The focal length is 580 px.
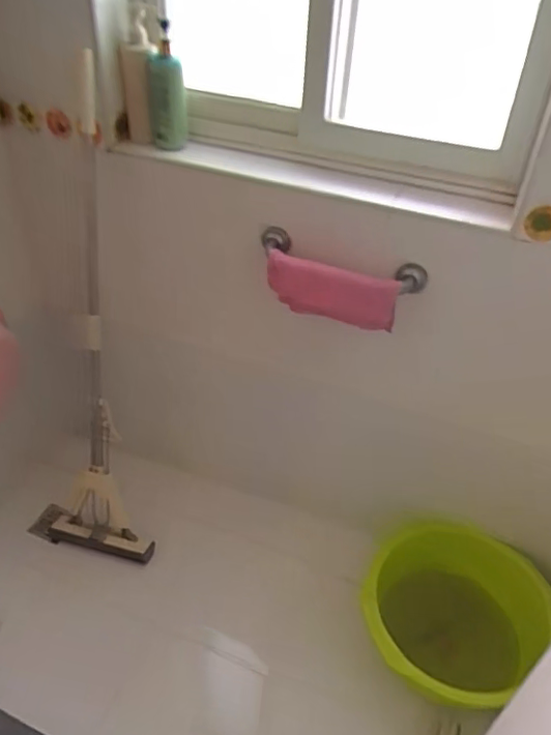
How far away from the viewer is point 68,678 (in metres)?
1.45

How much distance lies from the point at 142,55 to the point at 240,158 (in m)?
0.29

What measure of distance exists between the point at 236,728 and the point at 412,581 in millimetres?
584

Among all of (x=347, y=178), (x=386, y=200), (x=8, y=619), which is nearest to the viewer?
(x=386, y=200)

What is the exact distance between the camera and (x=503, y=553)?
57.57 inches

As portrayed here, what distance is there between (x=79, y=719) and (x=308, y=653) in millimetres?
570

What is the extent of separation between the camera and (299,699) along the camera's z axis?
1.41m

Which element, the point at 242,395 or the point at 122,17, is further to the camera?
the point at 242,395

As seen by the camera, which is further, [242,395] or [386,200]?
[242,395]

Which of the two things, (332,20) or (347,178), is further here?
(347,178)

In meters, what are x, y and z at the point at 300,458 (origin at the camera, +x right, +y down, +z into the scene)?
(0.074, 0.265, 1.703)

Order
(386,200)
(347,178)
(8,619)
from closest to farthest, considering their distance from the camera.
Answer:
(386,200)
(347,178)
(8,619)

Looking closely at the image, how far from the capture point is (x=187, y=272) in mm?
1502

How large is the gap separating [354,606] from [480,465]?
0.52 metres

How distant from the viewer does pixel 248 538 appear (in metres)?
1.73

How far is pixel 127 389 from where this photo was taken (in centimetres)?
177.0

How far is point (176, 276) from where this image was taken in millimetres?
1525

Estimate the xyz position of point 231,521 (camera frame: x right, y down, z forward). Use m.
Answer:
(-0.133, 0.465, 1.761)

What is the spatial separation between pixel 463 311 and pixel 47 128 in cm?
101.4

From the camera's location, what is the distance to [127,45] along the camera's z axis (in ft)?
4.03

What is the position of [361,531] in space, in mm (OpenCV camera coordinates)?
(247, 468, 1661)

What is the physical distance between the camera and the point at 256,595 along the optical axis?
1633 mm

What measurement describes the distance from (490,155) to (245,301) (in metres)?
0.67
